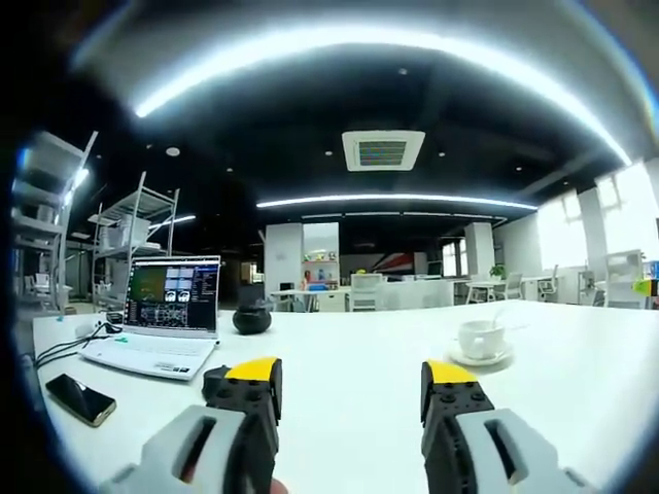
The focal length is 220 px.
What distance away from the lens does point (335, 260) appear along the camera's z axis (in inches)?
165.31

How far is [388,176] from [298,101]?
2011 mm

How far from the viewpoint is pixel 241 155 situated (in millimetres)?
2439

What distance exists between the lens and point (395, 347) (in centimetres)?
50.6

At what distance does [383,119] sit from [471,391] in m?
2.540

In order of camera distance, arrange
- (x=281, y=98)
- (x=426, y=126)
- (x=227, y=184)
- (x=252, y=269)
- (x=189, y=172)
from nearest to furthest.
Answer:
(x=281, y=98)
(x=426, y=126)
(x=189, y=172)
(x=227, y=184)
(x=252, y=269)

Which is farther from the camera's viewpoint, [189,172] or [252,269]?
[252,269]

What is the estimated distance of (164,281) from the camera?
0.468 metres

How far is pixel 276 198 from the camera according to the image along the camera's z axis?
3.932 m

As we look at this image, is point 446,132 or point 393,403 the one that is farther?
point 446,132

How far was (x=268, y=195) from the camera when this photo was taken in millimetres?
3743

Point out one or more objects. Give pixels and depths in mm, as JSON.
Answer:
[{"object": "ceiling vent", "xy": [382, 150], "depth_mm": 2392}]

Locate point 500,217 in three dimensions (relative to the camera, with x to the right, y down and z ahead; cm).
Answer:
(452.7, -137.0, 513.6)

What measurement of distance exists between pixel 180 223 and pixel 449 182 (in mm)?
6258

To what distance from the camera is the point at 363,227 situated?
18.029 ft

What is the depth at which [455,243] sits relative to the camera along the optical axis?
5563 mm

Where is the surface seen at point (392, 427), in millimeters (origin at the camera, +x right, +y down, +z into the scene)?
(53, 188, 195)

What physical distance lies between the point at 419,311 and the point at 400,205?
3998 mm
